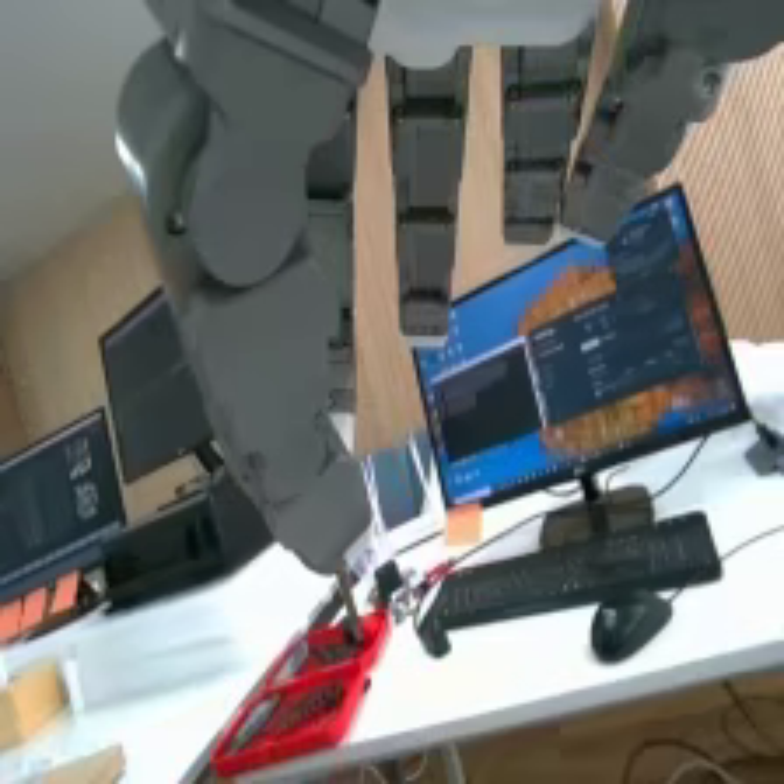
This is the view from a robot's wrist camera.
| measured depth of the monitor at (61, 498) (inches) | 52.9 |
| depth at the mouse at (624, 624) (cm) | 55.4 |
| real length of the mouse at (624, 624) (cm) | 9.6 |
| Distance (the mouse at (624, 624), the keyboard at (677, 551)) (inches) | 6.9 |
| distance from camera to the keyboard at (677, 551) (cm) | 66.8 |
